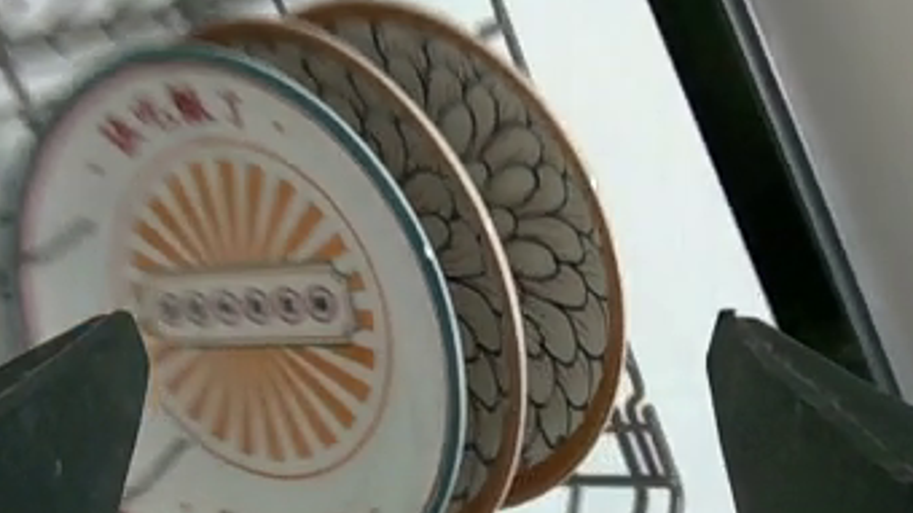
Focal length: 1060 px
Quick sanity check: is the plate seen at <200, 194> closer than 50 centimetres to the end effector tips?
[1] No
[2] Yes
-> [2] Yes
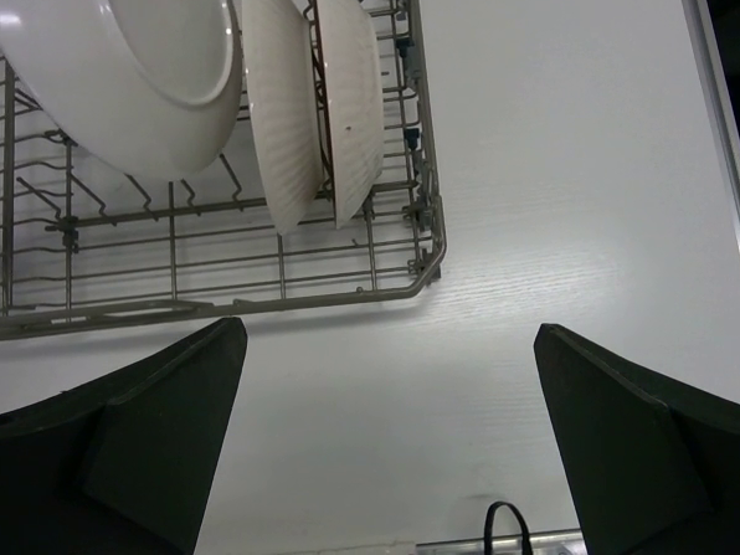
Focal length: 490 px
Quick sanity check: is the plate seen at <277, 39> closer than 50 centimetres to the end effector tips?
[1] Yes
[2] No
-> [1] Yes
